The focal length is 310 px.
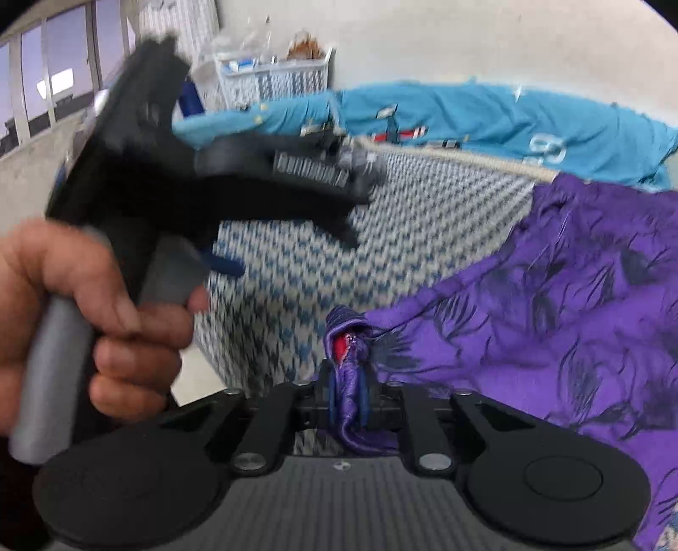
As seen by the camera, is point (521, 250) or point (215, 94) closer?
point (521, 250)

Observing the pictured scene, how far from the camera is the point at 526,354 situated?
151 mm

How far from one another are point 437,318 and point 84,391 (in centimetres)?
19.2

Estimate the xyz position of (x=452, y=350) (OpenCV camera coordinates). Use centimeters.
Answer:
(6.7, 3.4, 18.0)

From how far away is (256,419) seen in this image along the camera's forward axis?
0.237 ft

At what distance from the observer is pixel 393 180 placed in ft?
1.674

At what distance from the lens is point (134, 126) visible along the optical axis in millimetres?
82

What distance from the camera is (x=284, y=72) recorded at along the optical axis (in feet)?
2.441

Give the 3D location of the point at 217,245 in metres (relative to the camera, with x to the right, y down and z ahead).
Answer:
(-0.160, -0.063, 0.387)

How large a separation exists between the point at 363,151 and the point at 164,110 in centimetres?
42.8

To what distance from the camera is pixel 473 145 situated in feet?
1.806

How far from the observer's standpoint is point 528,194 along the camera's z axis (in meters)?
0.404

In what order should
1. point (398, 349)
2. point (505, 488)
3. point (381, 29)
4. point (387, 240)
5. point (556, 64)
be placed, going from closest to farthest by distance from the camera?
1. point (505, 488)
2. point (398, 349)
3. point (387, 240)
4. point (556, 64)
5. point (381, 29)

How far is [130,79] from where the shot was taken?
0.079 metres

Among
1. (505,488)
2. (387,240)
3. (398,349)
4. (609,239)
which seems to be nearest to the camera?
(505,488)

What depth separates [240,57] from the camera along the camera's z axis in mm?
657

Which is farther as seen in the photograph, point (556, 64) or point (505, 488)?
point (556, 64)

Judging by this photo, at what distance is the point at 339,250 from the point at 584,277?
0.784 feet

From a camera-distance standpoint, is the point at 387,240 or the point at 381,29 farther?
the point at 381,29

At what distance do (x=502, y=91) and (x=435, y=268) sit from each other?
49.0cm

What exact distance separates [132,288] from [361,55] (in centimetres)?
97.5

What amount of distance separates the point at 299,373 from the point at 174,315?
4.70 inches

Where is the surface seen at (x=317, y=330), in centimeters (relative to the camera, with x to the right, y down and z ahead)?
(-1.8, 2.8, 24.2)
